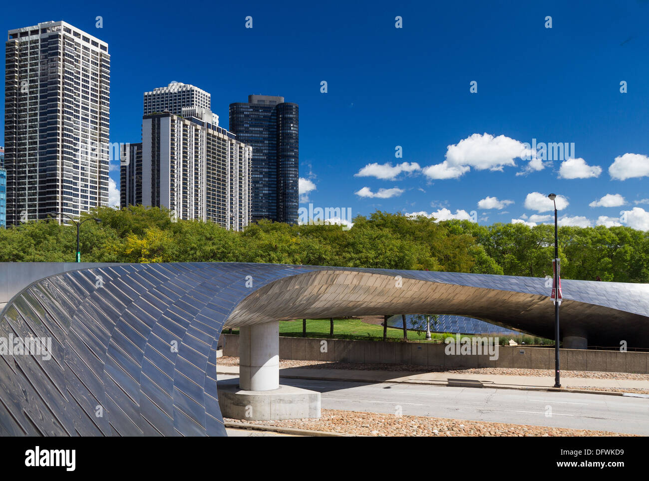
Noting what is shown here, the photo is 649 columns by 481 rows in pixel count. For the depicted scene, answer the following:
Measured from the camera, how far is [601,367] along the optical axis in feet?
83.9

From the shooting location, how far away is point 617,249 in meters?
57.2

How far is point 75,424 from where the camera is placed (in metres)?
5.02

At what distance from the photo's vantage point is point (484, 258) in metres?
59.4

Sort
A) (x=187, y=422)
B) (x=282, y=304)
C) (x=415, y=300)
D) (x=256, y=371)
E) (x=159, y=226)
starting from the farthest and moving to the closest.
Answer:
(x=159, y=226) → (x=415, y=300) → (x=256, y=371) → (x=282, y=304) → (x=187, y=422)

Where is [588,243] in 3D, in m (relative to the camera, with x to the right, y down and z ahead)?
(33.78, 0.35, 60.19)

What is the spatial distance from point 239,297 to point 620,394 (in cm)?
1888

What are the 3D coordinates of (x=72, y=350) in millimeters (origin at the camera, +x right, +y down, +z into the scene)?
(-3415, 1483, 6375)

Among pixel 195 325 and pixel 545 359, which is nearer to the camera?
pixel 195 325

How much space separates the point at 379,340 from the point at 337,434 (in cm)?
1864

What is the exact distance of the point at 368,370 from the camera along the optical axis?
1074 inches

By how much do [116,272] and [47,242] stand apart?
41.9 m

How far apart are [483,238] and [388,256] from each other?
3855 cm

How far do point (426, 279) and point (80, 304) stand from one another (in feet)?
49.5

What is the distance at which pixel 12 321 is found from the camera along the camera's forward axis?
634 centimetres

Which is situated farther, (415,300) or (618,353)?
(618,353)

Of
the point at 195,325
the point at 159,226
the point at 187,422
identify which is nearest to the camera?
the point at 187,422

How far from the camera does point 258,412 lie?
629 inches

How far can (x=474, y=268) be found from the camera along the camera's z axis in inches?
2346

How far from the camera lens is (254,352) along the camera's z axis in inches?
670

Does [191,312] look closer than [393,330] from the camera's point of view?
Yes

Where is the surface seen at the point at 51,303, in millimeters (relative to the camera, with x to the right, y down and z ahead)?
(-4376, 1013, 7555)
